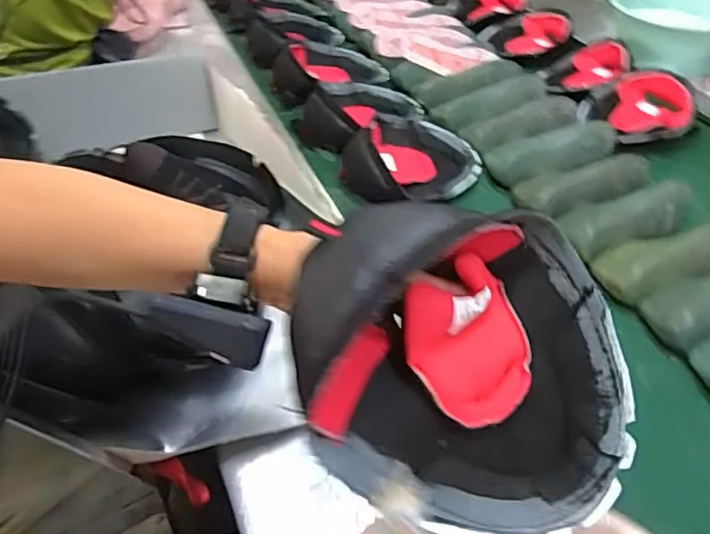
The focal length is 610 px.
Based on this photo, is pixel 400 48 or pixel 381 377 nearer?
pixel 381 377

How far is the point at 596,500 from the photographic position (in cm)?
36.1

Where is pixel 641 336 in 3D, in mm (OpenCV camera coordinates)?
(374, 90, 774)

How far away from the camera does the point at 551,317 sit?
1.290 feet

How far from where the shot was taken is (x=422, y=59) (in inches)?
50.16

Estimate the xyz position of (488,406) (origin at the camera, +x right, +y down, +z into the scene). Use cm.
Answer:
(8.2, 8.5, 37.2)

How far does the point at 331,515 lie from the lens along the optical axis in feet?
1.90

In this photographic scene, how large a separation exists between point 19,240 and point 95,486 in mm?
357

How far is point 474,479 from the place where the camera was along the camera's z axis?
366mm

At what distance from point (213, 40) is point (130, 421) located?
1093 millimetres

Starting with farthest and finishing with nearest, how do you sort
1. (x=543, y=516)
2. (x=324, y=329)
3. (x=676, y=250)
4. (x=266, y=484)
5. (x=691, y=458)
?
(x=676, y=250) > (x=691, y=458) > (x=266, y=484) > (x=543, y=516) > (x=324, y=329)

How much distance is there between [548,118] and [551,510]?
86.4 centimetres

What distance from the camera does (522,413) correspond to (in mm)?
385

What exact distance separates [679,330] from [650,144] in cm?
47.2

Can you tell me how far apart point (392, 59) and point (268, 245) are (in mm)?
1026

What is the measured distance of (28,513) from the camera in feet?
1.95

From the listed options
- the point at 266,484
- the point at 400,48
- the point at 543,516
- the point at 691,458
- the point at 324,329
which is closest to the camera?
the point at 324,329

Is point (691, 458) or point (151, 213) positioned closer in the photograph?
point (151, 213)

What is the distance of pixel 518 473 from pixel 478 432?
0.114 feet

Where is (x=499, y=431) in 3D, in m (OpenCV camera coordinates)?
(0.091, 0.102, 0.379)

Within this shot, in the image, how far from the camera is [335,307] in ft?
1.07

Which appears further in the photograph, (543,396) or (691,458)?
(691,458)

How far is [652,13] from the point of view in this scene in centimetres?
139.8
